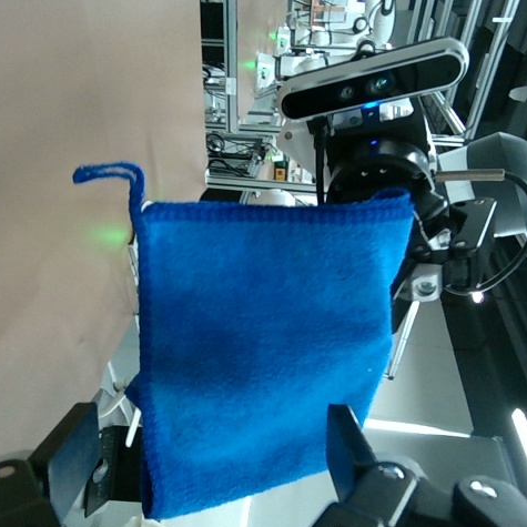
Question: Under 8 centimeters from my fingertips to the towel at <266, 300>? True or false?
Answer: True

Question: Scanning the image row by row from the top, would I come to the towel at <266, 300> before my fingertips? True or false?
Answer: True

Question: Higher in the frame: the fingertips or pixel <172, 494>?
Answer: The fingertips

